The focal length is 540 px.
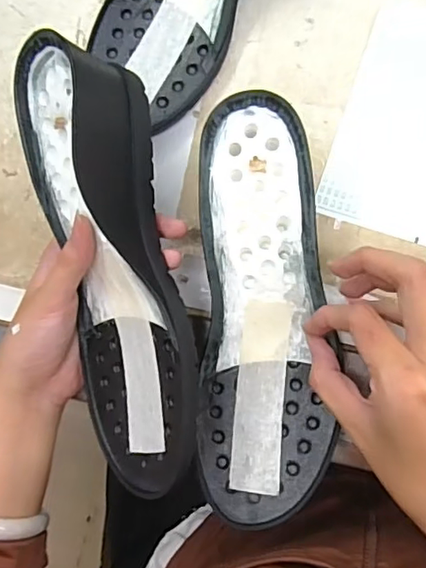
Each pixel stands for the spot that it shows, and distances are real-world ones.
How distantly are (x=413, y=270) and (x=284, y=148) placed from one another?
0.339 ft

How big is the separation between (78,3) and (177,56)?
91 mm

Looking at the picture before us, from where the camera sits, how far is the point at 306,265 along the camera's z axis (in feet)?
1.057

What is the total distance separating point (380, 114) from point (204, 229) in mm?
152

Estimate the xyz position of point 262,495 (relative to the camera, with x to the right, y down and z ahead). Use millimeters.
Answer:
(31, 131, 335)

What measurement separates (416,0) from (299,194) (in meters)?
0.169

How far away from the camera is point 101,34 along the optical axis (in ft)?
1.225

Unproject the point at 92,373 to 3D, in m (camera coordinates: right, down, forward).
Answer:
(-0.077, 0.058, 0.345)

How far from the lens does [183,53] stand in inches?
14.58

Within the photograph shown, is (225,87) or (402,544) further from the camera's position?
(225,87)

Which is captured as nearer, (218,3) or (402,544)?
(402,544)

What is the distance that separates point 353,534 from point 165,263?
0.202 metres

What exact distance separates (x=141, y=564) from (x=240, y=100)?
37.6 centimetres

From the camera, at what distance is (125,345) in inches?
12.83

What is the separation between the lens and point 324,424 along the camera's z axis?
33.6 cm

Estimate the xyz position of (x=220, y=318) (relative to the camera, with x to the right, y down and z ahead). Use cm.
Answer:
(0.5, 2.1, 33.4)

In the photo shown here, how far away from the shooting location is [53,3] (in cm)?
39.3

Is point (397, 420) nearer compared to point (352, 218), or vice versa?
point (397, 420)

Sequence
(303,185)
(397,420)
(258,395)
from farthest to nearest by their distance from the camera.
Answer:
(258,395), (303,185), (397,420)

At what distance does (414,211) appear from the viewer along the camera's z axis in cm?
35.5

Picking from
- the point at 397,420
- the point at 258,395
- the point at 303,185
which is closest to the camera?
the point at 397,420

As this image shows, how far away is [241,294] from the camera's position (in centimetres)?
33.2

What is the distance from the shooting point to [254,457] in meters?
0.340
